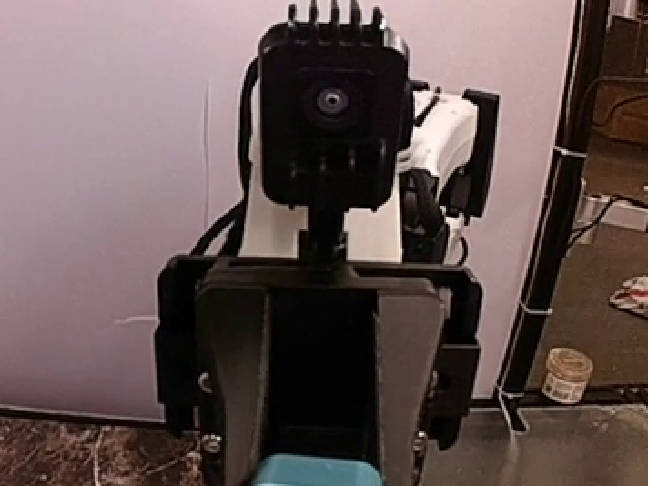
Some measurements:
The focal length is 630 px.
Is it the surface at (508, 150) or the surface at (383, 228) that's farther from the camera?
The surface at (508, 150)
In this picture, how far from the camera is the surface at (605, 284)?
343cm
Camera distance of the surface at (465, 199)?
54cm
